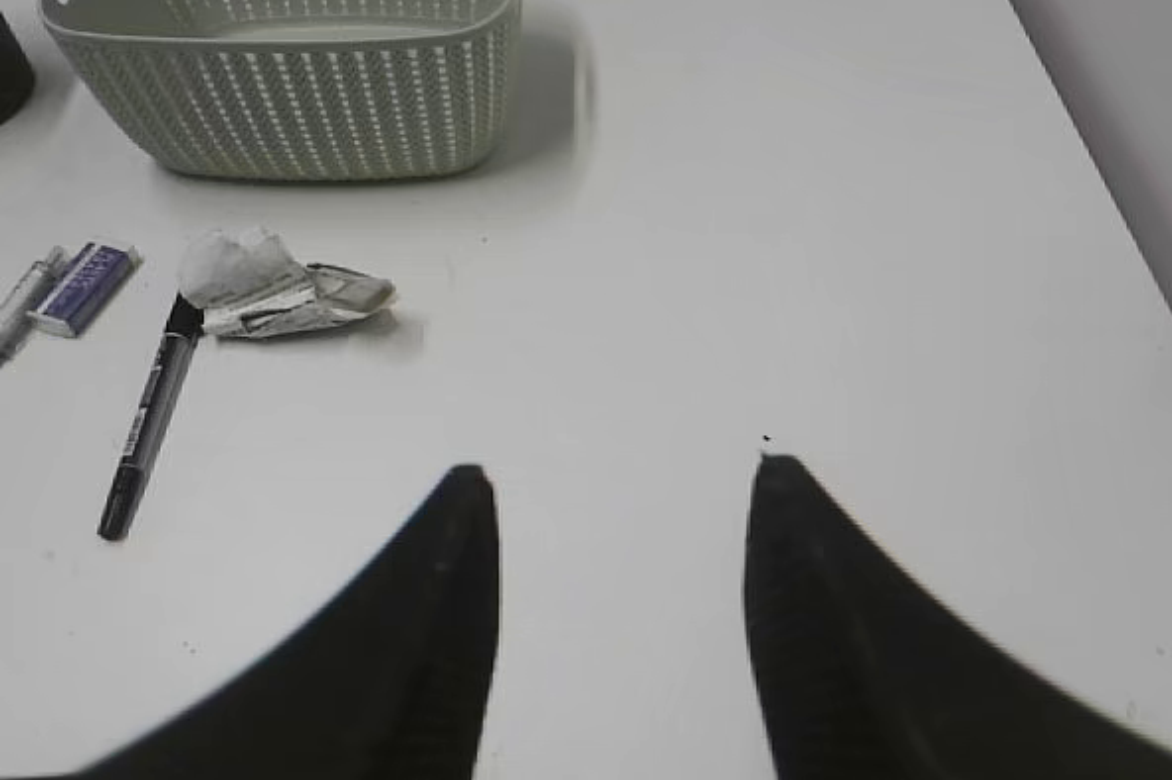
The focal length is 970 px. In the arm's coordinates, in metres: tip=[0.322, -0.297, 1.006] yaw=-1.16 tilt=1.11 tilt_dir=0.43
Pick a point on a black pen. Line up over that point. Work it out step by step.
Black pen: at (183, 331)
Going straight down, the gripper lands: below the image
Error right in the image: about -0.187 m
Error up in the image: about 0.202 m
Image right, in the arm's axes = (cos(yaw), sin(yaw)) = (cos(-1.16), sin(-1.16)) = (0.399, -0.917)
Image up, in the arm's axes = (-sin(yaw), cos(yaw)) = (0.917, 0.399)
Move = error right * image right + error up * image up = -0.187 * (0.399, -0.917) + 0.202 * (0.917, 0.399) = (0.111, 0.252) m
Target = tip + move = (0.322, -0.297) + (0.111, 0.252) = (0.433, -0.045) m
Distance to move = sqrt(0.111^2 + 0.252^2) = 0.275 m
Lined up before the move (within 0.02 m)? 0.275 >= 0.02, so no
